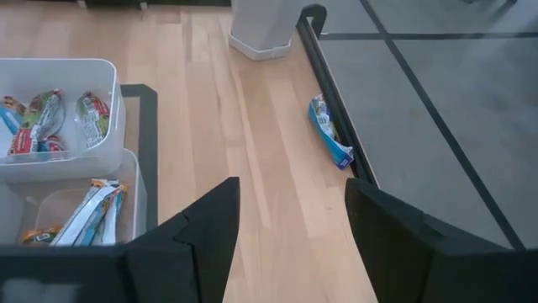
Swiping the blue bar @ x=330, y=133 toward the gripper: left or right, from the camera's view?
Left
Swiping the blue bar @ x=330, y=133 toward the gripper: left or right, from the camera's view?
Left
